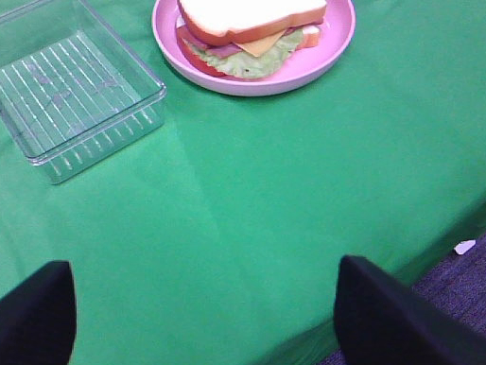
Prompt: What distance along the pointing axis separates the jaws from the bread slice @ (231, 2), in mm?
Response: Approx. 393 mm.

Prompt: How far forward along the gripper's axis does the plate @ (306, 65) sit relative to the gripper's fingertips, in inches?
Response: Approx. 15.2 in.

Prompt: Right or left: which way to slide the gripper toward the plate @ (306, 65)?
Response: Right.

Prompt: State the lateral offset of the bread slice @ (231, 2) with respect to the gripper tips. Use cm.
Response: Right 3.3 cm.

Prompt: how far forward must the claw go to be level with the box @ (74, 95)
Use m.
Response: Approx. 0.374 m.

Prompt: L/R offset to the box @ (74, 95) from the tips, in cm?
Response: Left 12.7 cm.

